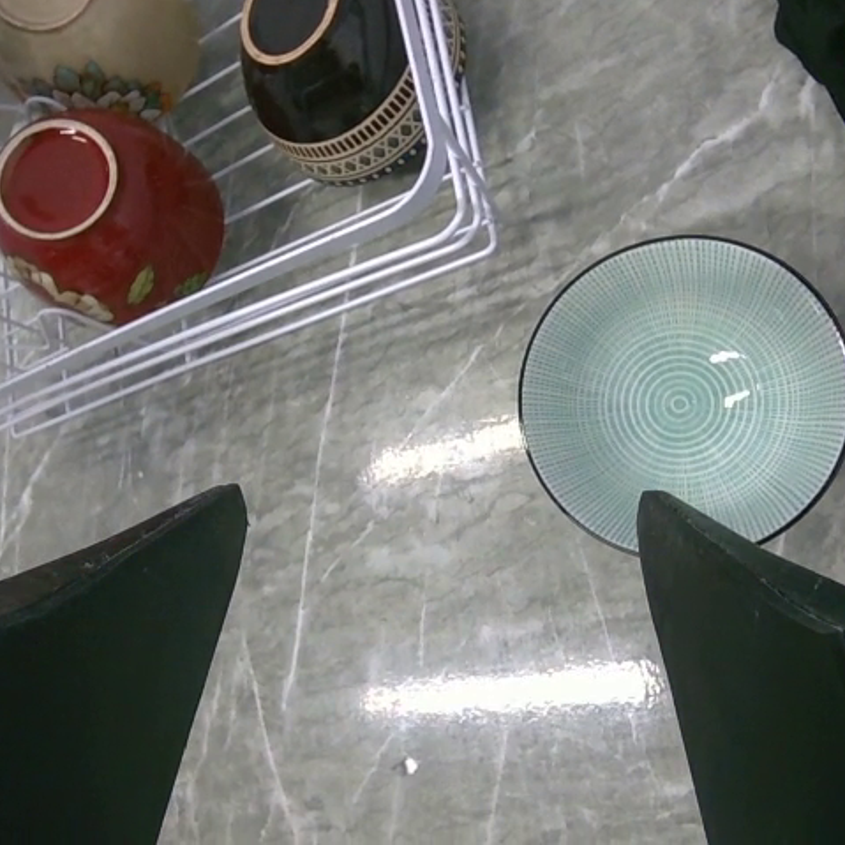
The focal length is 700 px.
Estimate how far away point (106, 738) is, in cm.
9.5
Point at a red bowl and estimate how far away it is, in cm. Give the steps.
Pixel: (104, 210)
Opposite edges: (7, 257), (202, 166)
Size in the image = √((202 − 7)² + (257 − 166)²) = 215 px
Real size ≈ 10.5 cm
Depth = focal length × real size ÷ size in the image = 700 × 10.5 ÷ 215 = 34.2 cm
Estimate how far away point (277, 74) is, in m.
0.30
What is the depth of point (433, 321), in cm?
35.0
